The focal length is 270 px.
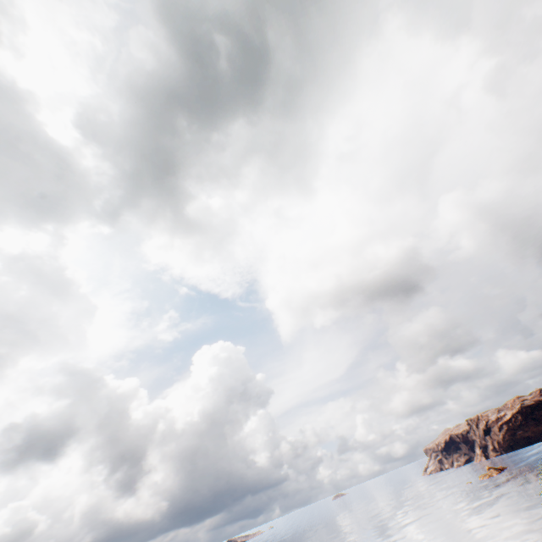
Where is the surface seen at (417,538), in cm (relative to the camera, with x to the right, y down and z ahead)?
(2845, 5204, 5278)

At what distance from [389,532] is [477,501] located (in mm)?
21611

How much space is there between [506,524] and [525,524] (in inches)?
146

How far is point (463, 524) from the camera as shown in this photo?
163ft

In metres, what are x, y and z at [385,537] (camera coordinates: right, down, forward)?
(26.41, 61.30, 62.38)

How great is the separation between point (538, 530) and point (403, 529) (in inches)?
1454

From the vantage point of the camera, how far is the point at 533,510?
43.1 metres

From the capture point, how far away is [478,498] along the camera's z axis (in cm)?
6291

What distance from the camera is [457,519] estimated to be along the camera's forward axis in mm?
53812

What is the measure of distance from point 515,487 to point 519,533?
3159 centimetres

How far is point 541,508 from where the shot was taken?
139ft

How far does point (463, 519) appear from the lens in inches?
2062

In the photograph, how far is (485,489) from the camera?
68312mm

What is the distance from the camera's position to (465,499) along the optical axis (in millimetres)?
66750

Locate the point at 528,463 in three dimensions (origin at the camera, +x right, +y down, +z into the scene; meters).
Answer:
(72.56, 54.21, 76.25)

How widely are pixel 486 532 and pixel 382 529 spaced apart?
39595 mm

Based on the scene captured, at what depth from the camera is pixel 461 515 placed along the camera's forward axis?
5544cm
